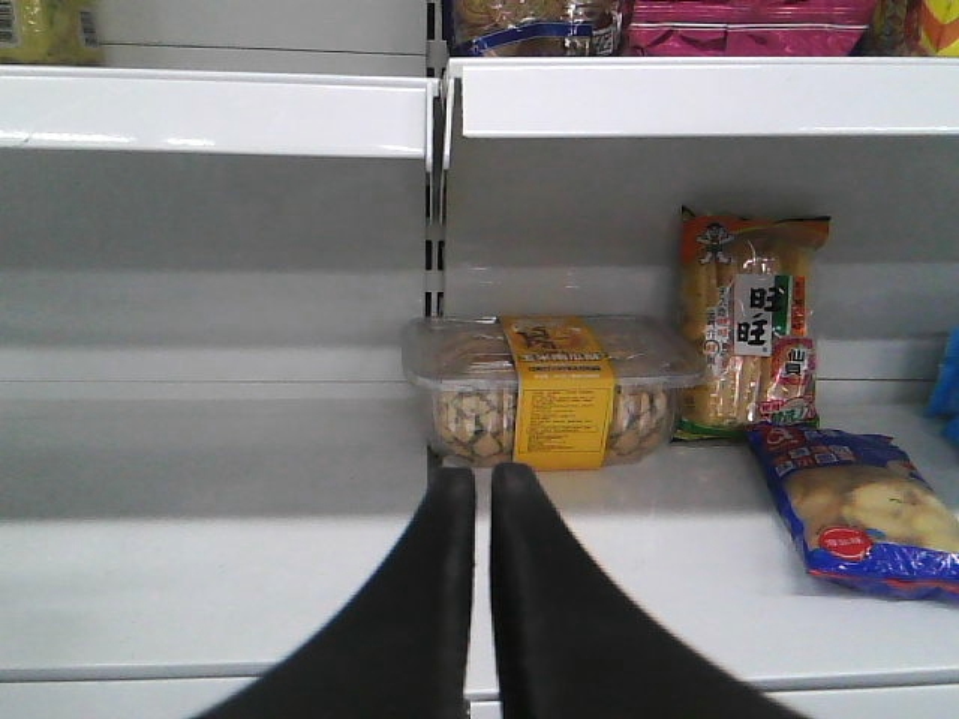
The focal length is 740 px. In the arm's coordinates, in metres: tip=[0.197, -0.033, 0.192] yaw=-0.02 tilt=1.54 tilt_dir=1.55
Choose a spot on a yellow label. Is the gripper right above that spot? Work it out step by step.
Yellow label: at (547, 390)
Going straight down, the gripper lands at: (481, 520)
Gap right in the picture ≈ 0.059 m
Gap up in the picture ≈ 0.392 m
Picture right, in the arm's axes = (cos(yaw), sin(yaw)) = (cos(-0.02), sin(-0.02)) = (1.000, -0.020)
Picture up, in the arm's axes = (-sin(yaw), cos(yaw)) = (0.020, 1.000)
Move = gap right * picture right + gap up * picture up = 0.059 * (1.000, -0.020) + 0.392 * (0.020, 1.000) = (0.067, 0.391) m
Target = tip + move = (0.197, -0.033) + (0.067, 0.391) = (0.264, 0.358) m
Length of the move = sqrt(0.067^2 + 0.391^2) = 0.397 m
Lined up (within 0.02 m)? 0.397 >= 0.02, so no
